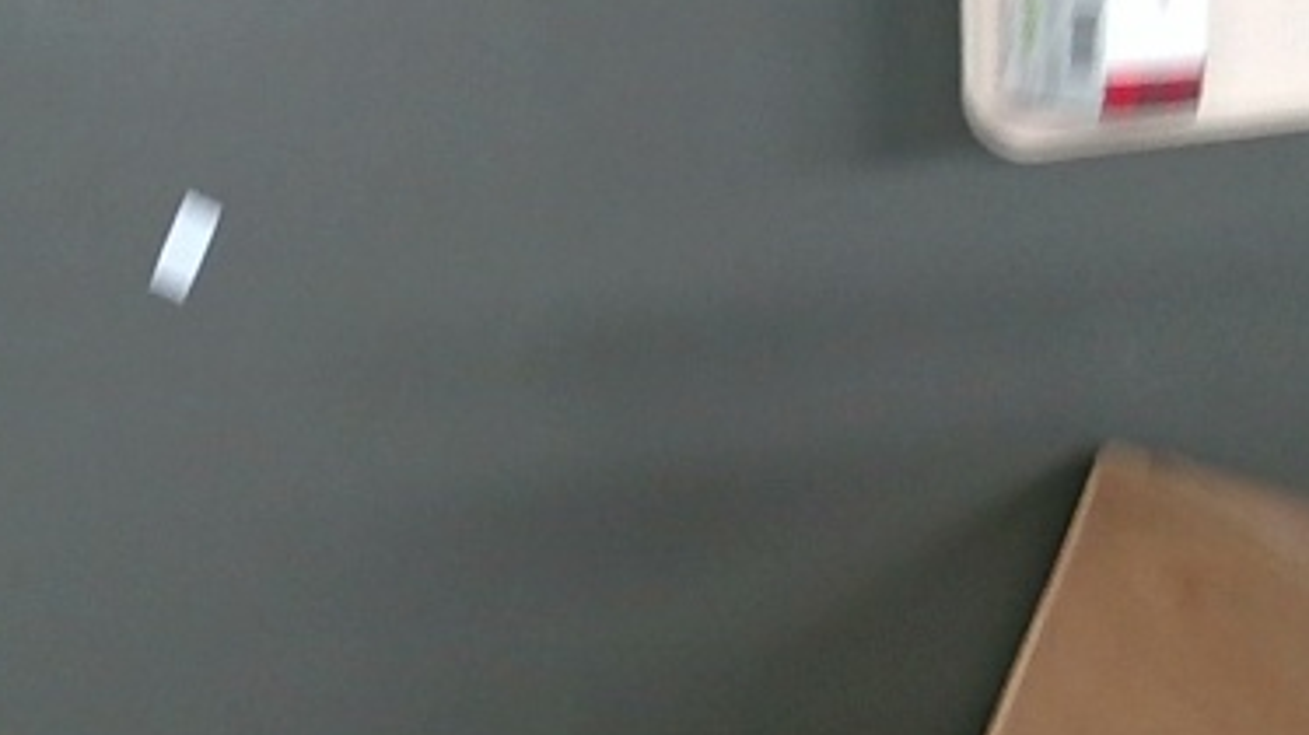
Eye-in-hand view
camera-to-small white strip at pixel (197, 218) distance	0.614 metres
